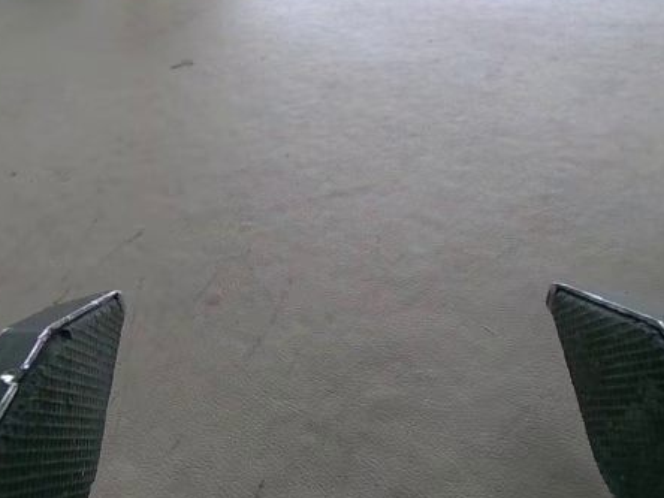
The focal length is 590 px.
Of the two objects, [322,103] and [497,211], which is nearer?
[497,211]

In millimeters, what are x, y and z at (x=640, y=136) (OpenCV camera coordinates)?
(83, -30, 169)

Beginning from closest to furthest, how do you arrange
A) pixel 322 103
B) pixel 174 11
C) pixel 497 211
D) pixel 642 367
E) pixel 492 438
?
1. pixel 642 367
2. pixel 492 438
3. pixel 497 211
4. pixel 322 103
5. pixel 174 11

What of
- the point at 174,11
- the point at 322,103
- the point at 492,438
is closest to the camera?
the point at 492,438

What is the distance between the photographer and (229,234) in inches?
5.88

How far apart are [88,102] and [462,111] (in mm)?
126

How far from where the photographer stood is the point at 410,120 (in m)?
0.181

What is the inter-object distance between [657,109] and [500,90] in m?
0.043

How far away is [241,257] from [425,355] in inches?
1.96

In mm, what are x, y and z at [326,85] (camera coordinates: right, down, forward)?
(-2, -54, 199)

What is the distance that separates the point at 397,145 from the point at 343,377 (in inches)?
3.10

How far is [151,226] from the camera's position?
0.153 m

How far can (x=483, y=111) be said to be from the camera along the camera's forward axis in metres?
0.182

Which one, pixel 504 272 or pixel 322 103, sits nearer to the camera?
pixel 504 272

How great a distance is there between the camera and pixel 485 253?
0.458 feet

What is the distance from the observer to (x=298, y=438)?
0.109 meters

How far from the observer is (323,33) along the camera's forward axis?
0.227 m

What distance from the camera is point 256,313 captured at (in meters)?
0.131

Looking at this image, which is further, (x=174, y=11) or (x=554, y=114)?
(x=174, y=11)

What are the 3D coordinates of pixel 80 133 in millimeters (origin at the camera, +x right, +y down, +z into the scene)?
(-82, -38, 189)

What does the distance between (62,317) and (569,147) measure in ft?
0.454

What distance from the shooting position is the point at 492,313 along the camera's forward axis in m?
0.128

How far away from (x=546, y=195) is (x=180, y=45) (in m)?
0.151
